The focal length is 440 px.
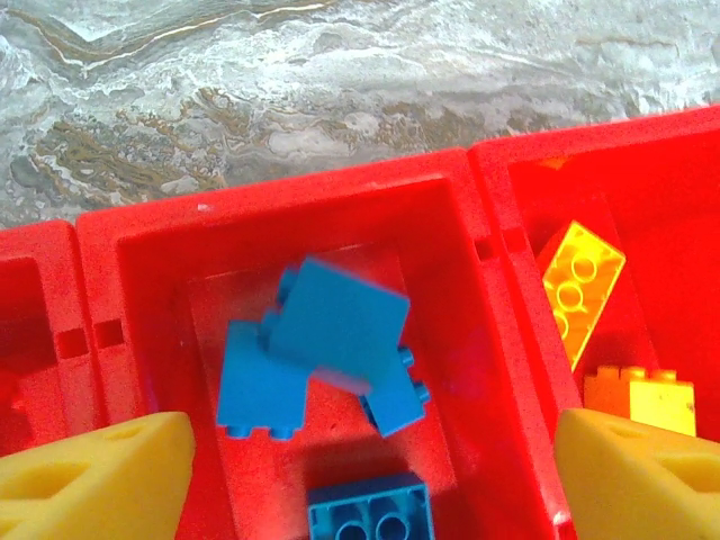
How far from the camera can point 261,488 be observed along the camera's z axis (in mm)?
185

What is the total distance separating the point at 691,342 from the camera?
205mm

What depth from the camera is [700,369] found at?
8.04 inches

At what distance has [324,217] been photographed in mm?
149

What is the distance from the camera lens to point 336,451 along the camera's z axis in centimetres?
19.3

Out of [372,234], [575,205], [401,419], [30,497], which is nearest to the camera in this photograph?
[30,497]

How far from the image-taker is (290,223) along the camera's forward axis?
146mm

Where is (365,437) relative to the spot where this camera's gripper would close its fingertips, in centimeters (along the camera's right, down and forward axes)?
(-0.1, 3.9, 10.3)

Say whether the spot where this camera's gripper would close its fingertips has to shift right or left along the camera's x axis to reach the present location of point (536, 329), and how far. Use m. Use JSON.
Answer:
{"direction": "right", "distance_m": 0.051}

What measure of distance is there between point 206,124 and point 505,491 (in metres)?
0.202

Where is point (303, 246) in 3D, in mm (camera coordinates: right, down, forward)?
(-26, -10, 183)

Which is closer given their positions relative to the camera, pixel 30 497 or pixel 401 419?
pixel 30 497

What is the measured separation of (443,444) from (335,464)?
0.050 meters

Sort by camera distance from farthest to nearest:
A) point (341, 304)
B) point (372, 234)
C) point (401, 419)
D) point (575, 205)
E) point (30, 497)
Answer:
point (575, 205) → point (372, 234) → point (401, 419) → point (341, 304) → point (30, 497)

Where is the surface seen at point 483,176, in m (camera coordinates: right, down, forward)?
(0.038, -0.030, 0.141)

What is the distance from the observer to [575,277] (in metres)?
0.201

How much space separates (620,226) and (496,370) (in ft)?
0.453

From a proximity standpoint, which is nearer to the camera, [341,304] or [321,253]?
[341,304]

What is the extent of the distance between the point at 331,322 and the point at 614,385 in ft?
0.447

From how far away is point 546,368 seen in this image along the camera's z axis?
13.3 cm

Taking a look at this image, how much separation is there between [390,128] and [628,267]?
0.143 meters

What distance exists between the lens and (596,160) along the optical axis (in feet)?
0.525

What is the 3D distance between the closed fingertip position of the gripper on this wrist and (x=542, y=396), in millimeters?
66

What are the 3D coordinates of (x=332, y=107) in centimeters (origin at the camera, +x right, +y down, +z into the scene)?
(-1.7, -8.3, 22.3)

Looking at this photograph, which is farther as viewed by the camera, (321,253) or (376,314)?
(321,253)

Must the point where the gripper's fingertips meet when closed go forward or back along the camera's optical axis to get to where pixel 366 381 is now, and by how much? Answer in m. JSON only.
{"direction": "forward", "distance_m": 0.057}

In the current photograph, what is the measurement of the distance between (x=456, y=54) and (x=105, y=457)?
243 mm
